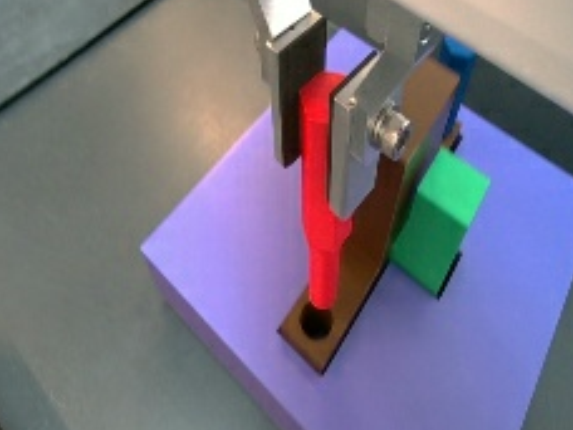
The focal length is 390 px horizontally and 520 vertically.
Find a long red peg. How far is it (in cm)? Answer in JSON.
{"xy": [325, 232], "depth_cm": 17.3}
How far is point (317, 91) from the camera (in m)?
0.144
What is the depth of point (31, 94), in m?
0.389
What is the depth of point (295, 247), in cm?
25.7
